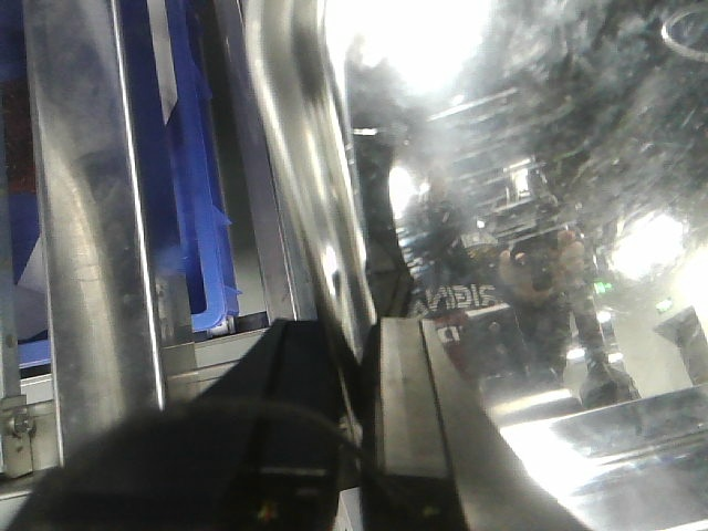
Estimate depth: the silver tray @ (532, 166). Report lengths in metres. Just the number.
0.181
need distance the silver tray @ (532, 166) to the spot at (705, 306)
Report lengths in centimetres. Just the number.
8.7
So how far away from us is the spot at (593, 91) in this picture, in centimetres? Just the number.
17.5
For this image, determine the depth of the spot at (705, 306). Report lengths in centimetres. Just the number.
20.1
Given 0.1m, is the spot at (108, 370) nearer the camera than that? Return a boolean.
false
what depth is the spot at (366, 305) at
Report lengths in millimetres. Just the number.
145
